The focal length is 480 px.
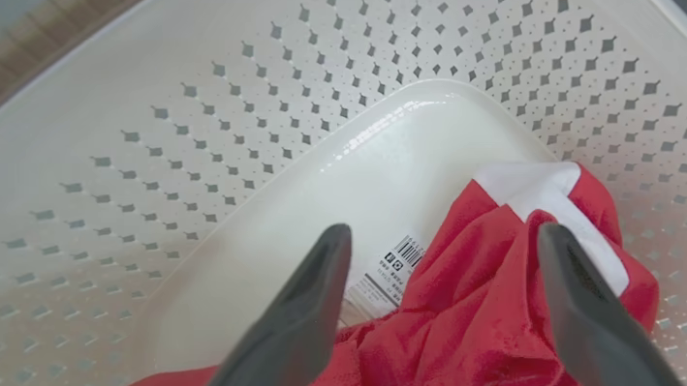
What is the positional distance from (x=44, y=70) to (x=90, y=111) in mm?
23

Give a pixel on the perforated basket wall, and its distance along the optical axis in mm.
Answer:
(208,144), 230 mm

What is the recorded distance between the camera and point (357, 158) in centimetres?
27.9

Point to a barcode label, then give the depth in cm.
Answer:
(394, 269), 25.2 cm

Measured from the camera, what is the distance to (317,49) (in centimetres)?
22.6

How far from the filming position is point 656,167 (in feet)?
0.612

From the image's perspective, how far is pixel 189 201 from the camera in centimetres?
24.7

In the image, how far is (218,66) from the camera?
0.201 meters

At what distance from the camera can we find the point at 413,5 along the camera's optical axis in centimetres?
22.5

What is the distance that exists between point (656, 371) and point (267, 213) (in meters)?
0.234

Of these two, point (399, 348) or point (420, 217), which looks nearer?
point (399, 348)

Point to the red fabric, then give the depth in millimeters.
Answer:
[472, 337], 161 millimeters

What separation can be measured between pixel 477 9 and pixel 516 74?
39 mm

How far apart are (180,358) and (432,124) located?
0.191 m

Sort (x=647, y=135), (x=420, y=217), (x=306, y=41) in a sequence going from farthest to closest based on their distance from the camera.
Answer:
(x=420, y=217)
(x=306, y=41)
(x=647, y=135)

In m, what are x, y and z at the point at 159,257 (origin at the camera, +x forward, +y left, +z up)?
(0.259, 0.091, -0.033)

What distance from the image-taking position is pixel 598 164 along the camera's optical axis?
21.7 cm

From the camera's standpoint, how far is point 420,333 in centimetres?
19.7

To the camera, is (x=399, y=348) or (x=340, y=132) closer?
(x=399, y=348)

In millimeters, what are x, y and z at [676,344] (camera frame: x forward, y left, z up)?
(170, -138, -64)
